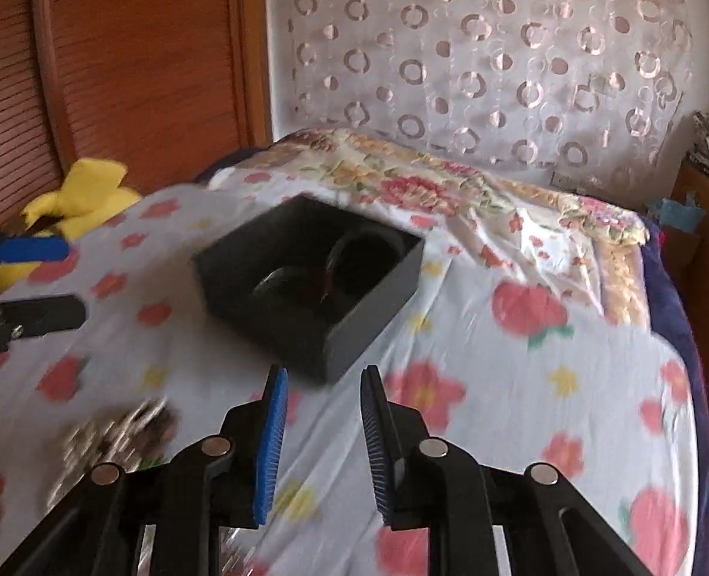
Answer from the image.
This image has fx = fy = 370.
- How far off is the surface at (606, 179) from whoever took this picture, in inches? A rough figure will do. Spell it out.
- Sixty-four inches.
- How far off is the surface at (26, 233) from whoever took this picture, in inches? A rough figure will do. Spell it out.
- Twenty inches.
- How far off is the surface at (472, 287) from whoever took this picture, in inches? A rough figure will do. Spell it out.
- Thirteen inches.
